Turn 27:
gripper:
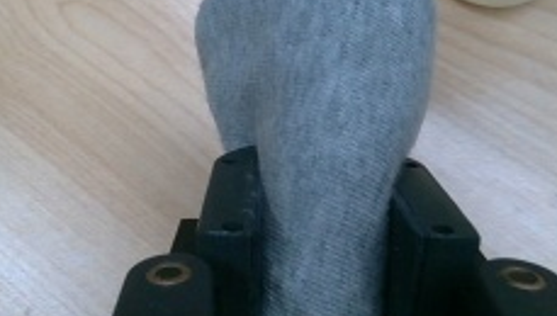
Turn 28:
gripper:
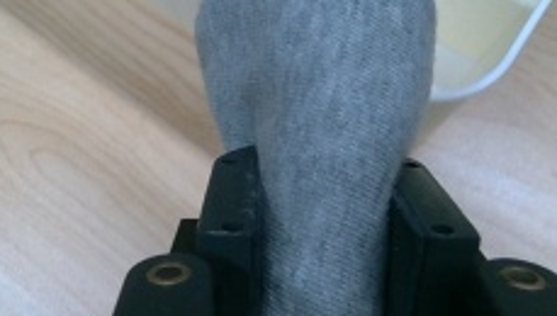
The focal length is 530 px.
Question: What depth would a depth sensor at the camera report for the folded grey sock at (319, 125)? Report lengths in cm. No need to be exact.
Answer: 8 cm.

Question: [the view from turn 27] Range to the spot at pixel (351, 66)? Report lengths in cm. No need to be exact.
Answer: 8 cm.

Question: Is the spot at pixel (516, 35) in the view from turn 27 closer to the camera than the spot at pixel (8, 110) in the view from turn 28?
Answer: Yes.

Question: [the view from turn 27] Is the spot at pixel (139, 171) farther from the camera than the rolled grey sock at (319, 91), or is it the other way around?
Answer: The spot at pixel (139, 171).

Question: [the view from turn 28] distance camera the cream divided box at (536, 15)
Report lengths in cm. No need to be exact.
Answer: 15 cm.

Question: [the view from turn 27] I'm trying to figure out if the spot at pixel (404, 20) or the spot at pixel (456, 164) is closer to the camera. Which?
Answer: The spot at pixel (404, 20).

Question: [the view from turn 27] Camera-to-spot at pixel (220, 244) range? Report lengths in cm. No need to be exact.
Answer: 7 cm.

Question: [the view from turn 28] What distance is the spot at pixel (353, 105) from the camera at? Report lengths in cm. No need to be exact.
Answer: 8 cm.

